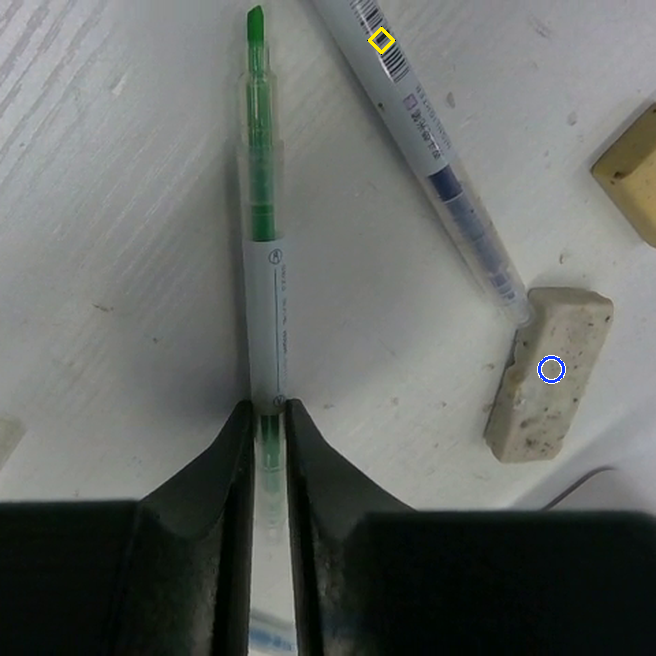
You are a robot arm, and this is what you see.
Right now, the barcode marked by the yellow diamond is 9 cm from the gripper tips.
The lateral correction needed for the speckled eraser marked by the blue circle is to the right.
